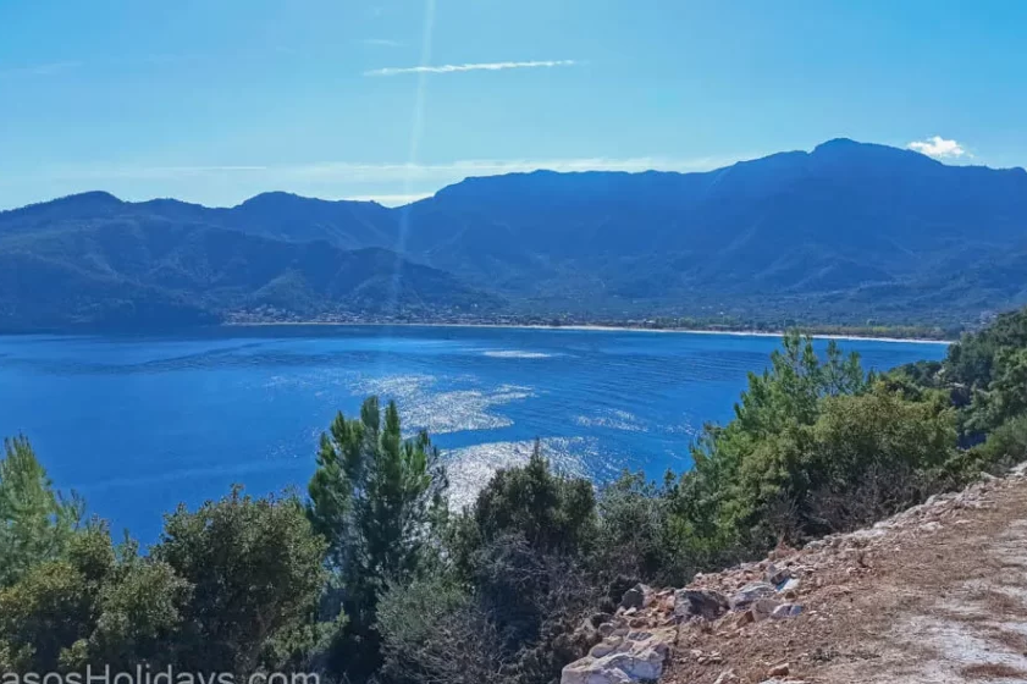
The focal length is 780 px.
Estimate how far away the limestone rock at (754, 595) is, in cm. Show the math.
Edges: (730, 603), (773, 585)
Real size ≈ 42.0 cm
Size in pixels = √((773 - 730)² + (603 - 585)²) = 47 px
Depth = focal length × real size / size in pixels = 780 × 42.0 / 47 = 697.0 cm
